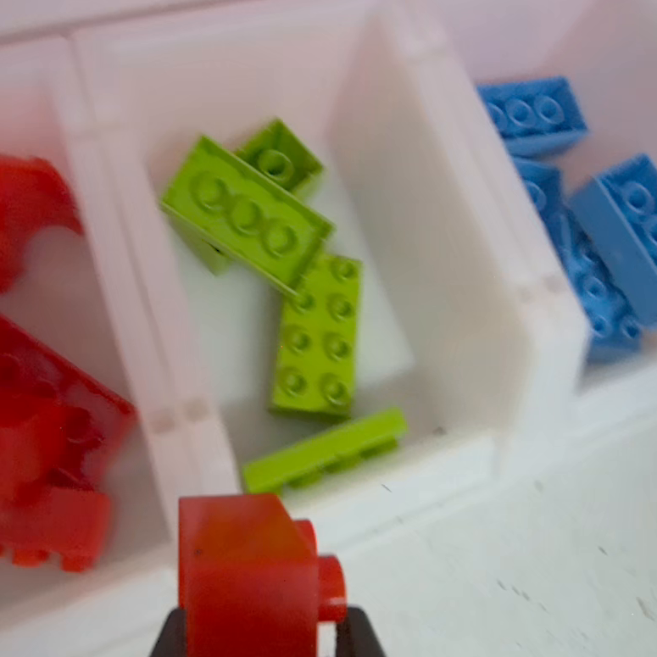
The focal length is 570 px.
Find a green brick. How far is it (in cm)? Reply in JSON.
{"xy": [315, 365], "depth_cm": 22.7}
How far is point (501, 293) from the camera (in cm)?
18.9
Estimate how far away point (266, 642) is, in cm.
8.2
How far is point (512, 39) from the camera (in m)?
0.264
